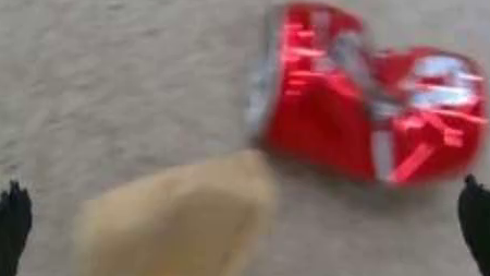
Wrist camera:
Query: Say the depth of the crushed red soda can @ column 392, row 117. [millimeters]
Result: Its depth is about 273 millimeters.
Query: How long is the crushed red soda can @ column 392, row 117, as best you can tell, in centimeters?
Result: I'd guess 12.5 centimeters.
